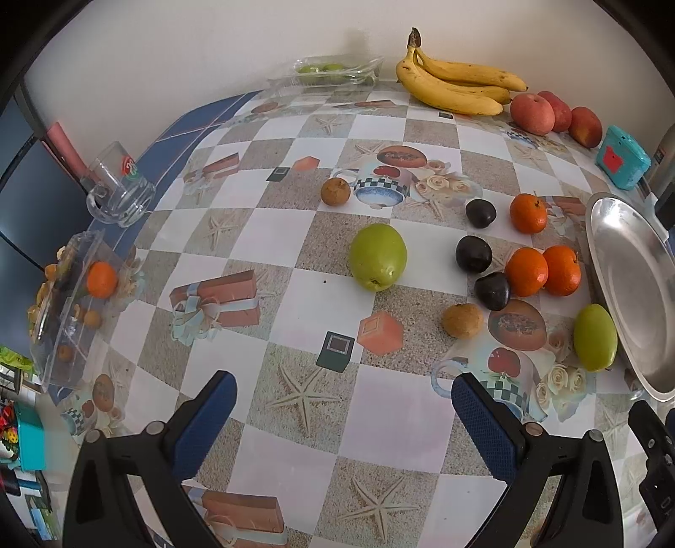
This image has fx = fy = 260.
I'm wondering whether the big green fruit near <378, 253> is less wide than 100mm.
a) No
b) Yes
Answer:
b
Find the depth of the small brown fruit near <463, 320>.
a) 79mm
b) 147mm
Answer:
b
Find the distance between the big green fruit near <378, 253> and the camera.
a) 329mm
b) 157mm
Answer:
b
